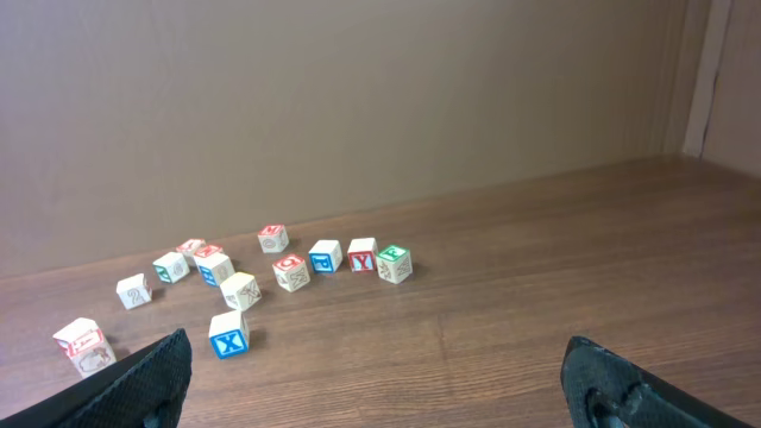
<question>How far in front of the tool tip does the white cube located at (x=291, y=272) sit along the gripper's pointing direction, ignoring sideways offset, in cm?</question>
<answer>31.0 cm</answer>
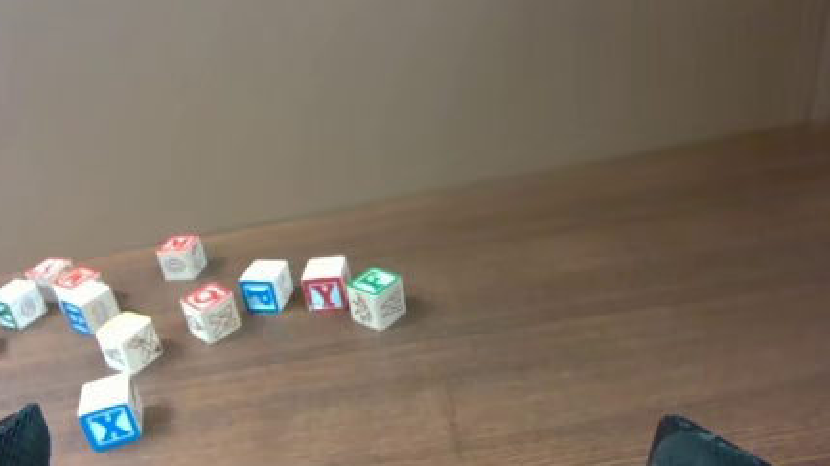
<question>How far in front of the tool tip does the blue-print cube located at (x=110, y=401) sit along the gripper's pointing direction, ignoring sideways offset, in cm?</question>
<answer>21.6 cm</answer>
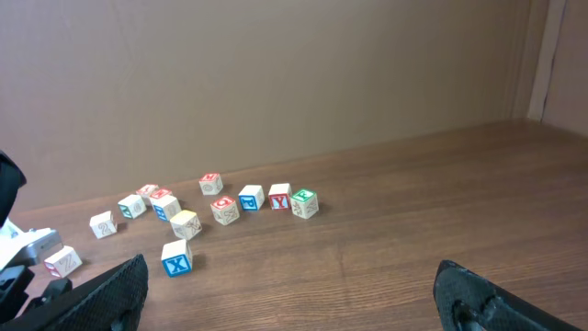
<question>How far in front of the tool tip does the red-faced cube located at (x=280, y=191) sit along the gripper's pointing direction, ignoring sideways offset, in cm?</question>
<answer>33.2 cm</answer>
